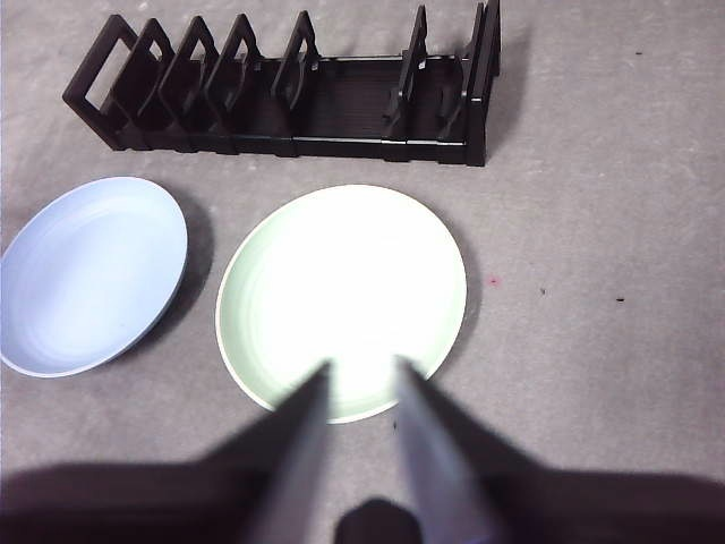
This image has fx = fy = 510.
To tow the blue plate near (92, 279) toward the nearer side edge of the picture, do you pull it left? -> yes
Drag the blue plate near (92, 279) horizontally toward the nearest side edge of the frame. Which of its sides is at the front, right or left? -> left
